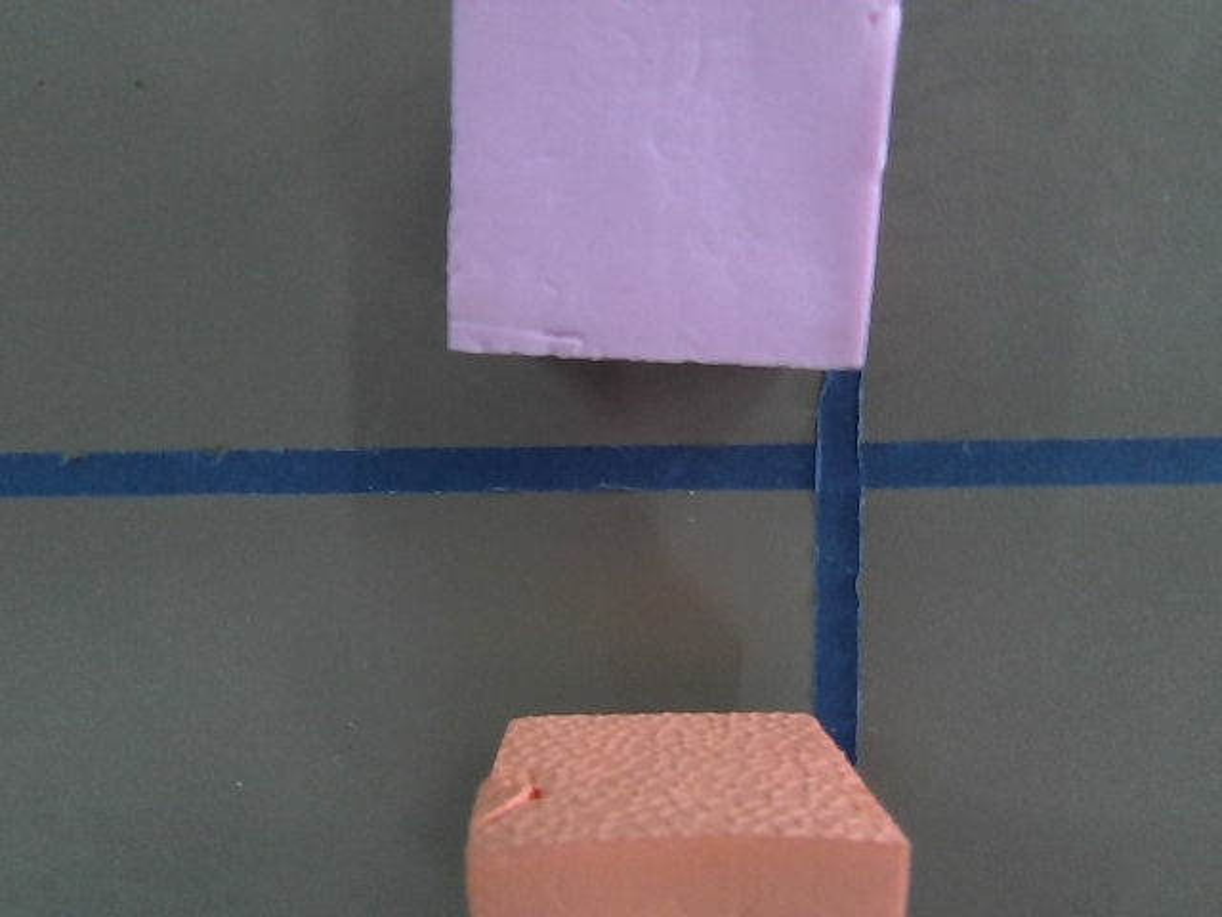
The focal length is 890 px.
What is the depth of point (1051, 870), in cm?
19.5
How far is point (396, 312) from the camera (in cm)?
18.4
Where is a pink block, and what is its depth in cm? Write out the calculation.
Position in the image: (669, 161)
Edge pixels: (453, 175), (878, 184)
Apparent size = sqrt((878 - 453)^2 + (184 - 175)^2) = 425 px
Actual size ≈ 5.9 cm
Distance = focal length * actual size / apparent size = 890 * 5.9 / 425 = 12.4 cm
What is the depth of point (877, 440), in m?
0.18
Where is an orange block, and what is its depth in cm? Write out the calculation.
Position in the image: (669, 812)
Edge pixels: (474, 814), (886, 814)
Apparent size = 886 - 474 = 412 px
Actual size ≈ 5.6 cm
Distance = focal length * actual size / apparent size = 890 * 5.6 / 412 = 12.1 cm
